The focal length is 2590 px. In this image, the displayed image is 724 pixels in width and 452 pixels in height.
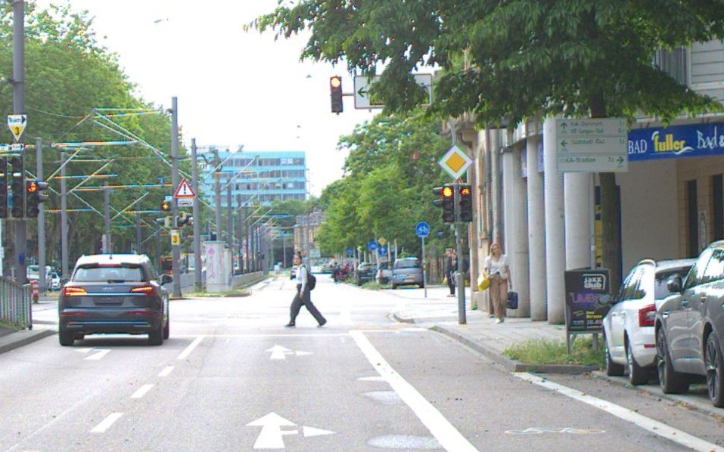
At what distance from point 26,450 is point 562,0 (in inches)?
596

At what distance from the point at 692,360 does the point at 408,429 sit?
234 inches

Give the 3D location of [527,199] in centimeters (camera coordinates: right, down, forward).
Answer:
(380, -60, 5972)

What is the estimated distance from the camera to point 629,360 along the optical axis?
33.6 metres

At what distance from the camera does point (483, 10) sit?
1498 inches

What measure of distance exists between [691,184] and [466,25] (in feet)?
83.4

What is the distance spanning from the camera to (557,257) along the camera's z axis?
183 ft

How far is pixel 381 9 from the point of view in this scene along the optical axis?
3627cm

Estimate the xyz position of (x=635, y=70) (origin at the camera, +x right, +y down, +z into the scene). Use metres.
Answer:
(3.99, -2.25, 37.97)

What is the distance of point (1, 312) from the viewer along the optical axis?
4464cm

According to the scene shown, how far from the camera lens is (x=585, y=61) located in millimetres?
36957

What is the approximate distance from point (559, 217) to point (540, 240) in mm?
3748

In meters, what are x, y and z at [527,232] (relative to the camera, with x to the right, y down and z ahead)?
(3.82, 0.16, 59.88)

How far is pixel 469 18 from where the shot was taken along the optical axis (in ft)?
115

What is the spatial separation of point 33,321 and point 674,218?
56.6 feet

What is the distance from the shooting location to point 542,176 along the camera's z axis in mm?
59425

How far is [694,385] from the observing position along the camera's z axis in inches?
1117
